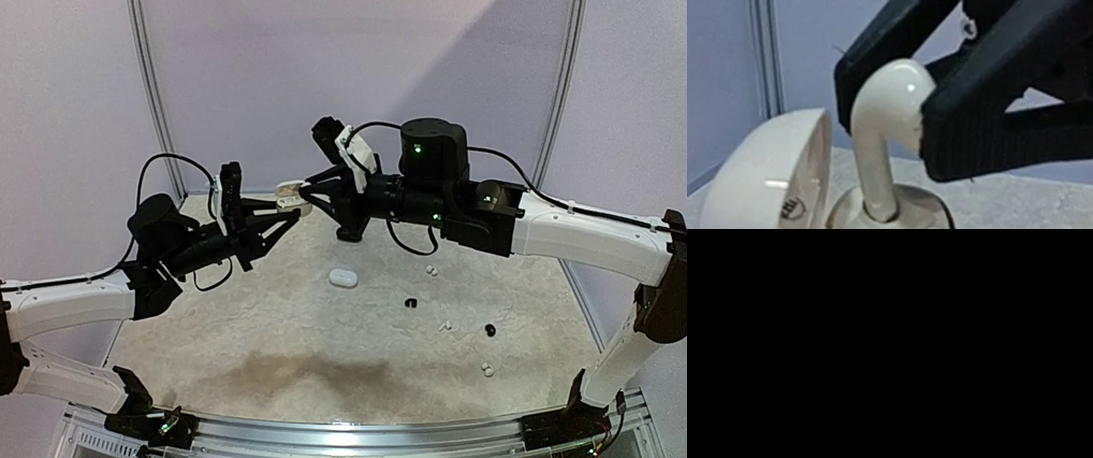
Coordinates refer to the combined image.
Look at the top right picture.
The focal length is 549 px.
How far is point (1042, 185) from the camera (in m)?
0.734
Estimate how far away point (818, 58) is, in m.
0.940
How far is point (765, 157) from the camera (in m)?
0.088
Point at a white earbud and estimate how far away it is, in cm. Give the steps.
Position in the image: (884, 102)
Opposite edges: (865, 204), (903, 57)
Apparent span = √((903 − 865)² + (204 − 57)²) = 152 px
Physical span ≈ 2.7 cm
Distance from the camera = focal length × physical span / apparent span = 549 × 2.7 / 152 = 9.8 cm
